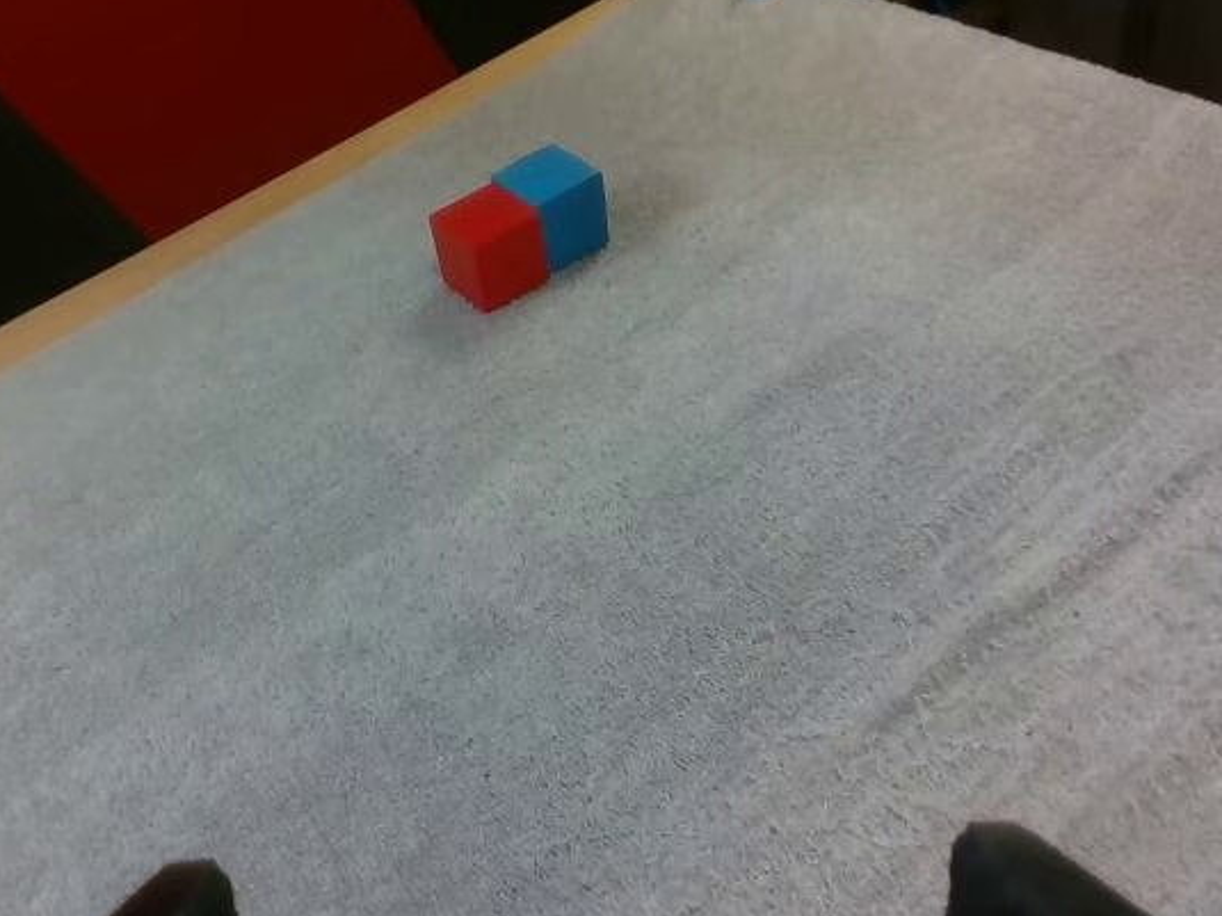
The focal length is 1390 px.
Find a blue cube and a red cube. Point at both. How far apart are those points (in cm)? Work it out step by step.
Blue cube: at (549, 179), depth ≈ 67.1 cm
Red cube: at (487, 234), depth ≈ 64.9 cm
Gap across the image ≈ 4.3 cm
Depth gap = 67.1 − 64.9 = 2.2 cm
Total distance = √(gap across the image² + depth gap²) = √(4.3² + 2.2²) = 4.8 cm
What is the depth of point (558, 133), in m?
0.78
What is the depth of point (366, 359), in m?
0.66
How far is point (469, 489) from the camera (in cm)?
58.3
